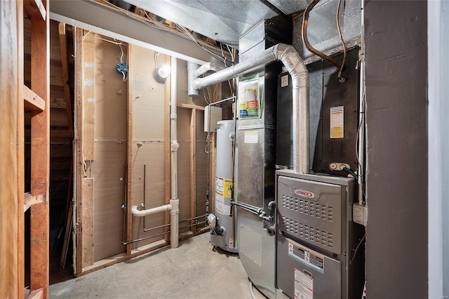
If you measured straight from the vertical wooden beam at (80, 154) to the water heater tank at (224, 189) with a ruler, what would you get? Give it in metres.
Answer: 1.46
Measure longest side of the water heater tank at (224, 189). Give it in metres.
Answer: 1.41
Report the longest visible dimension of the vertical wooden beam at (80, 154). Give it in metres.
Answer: 2.28
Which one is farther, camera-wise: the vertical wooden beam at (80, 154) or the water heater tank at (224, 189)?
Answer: water heater tank
